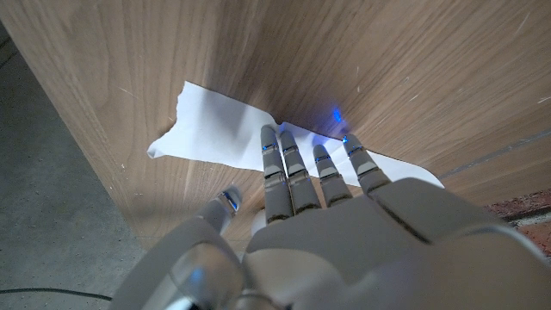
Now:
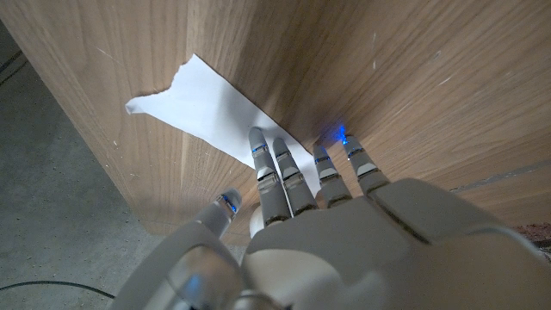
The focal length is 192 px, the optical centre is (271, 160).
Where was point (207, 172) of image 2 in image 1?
[210, 185]
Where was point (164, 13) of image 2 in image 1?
[185, 60]
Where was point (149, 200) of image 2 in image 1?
[149, 216]
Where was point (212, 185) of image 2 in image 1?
[214, 196]
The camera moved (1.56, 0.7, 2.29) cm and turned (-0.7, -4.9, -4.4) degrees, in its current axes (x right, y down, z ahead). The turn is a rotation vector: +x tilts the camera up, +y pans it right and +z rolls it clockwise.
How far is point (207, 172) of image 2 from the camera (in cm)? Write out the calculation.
Same point in image 1: (210, 185)
Lens distortion: small
With the camera's turn undone = (210, 185) rotated by (0.7, 4.9, 4.4) degrees = (226, 178)
Shift in x = 226 − 207 = 19 px
Pixels from centre = 226 − 271 = -45 px
Depth = (focal length × move right − pixels from centre × move ahead) ÷ shift = (192 × 1.56 − (-45) × 2.29) ÷ 19 = (299.52 − (-103.05)) ÷ 19 = 402.57 ÷ 19 = 21.2 cm
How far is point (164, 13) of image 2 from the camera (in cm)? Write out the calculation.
Same point in image 1: (185, 60)
Lens distortion: small, but non-square pixels can throw off triangulation
Depth by eye ≈ 9.4 cm
